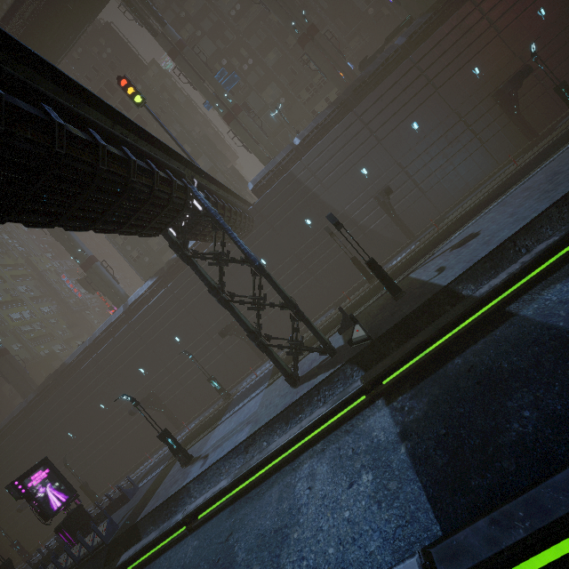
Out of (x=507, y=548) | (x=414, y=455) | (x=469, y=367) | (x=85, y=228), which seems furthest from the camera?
(x=85, y=228)

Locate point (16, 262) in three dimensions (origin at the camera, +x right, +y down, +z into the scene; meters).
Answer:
(-58.42, -4.75, 62.00)

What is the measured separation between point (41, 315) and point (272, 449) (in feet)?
223

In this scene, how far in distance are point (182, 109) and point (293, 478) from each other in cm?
4929

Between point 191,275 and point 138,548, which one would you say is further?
point 191,275

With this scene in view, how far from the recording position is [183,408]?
30.4 metres

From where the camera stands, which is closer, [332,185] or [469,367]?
[469,367]

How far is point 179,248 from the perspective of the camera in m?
14.5

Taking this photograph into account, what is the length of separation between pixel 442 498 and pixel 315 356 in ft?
35.2

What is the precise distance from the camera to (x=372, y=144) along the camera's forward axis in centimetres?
2498

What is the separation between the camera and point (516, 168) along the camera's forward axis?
19.2 m

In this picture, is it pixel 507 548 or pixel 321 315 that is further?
pixel 321 315

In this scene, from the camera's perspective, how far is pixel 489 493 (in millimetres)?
5355

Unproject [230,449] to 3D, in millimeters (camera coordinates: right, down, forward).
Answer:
(-2620, 8034, 13859)

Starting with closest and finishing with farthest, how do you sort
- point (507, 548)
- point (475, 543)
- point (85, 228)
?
point (507, 548), point (475, 543), point (85, 228)

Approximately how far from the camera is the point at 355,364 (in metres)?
12.5

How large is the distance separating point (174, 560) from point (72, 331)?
68.6m

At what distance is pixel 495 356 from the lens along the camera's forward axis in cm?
812

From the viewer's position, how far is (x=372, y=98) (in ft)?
80.6

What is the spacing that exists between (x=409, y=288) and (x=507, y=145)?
1945 cm

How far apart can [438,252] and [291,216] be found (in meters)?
13.9

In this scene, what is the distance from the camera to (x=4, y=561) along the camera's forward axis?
1967 centimetres

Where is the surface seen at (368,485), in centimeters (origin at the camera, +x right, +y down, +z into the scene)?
(223, 534, 754)
